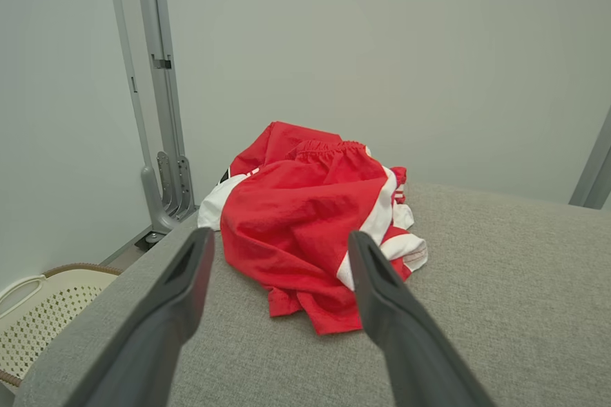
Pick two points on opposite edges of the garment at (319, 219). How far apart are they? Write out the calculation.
Actual span: about 15.2 cm
Edges: (258, 282), (378, 161)
Span in the image = sqrt((378 - 258)^2 + (282 - 161)^2) = 170 px
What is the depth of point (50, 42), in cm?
54.7
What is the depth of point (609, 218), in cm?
37.1
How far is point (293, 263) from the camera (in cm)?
25.8
